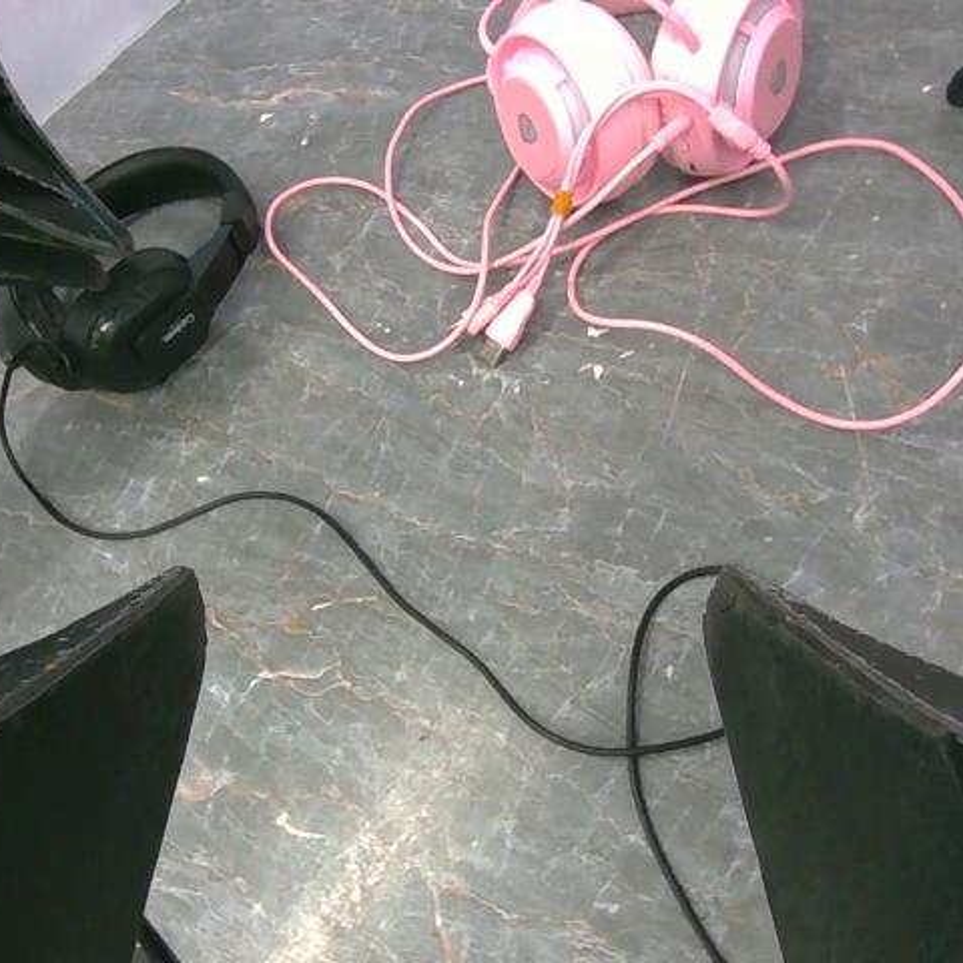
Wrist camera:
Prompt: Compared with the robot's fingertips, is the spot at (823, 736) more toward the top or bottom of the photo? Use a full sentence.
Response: The spot at (823, 736) is nearer the bottom of the photo than the robot's fingertips.

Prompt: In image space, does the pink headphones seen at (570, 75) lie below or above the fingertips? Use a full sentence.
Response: The pink headphones seen at (570, 75) appears above the fingertips in the picture.

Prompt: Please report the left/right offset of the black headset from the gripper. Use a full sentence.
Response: Lining my fingers up with the black headset takes a sideways move of 7.4 inches left.

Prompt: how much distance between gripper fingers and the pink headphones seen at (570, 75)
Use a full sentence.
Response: Distance from the claw tips to the pink headphones seen at (570, 75) is estimated at 13.6 inches.

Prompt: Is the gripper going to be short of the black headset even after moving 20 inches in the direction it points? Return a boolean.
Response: False

